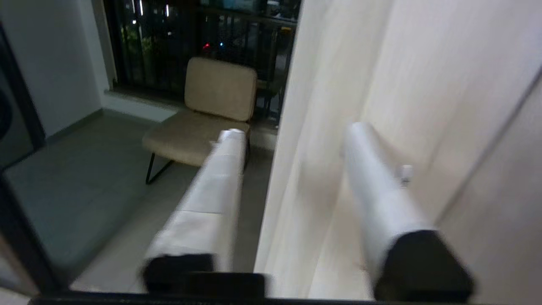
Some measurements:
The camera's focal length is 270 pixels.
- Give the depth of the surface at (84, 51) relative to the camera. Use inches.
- 88.3 in
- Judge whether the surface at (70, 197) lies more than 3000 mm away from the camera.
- no
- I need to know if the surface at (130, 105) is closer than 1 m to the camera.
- no
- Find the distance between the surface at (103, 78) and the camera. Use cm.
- 241.5 cm
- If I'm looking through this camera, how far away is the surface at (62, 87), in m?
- 2.162 m
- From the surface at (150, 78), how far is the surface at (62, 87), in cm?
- 66.9 cm
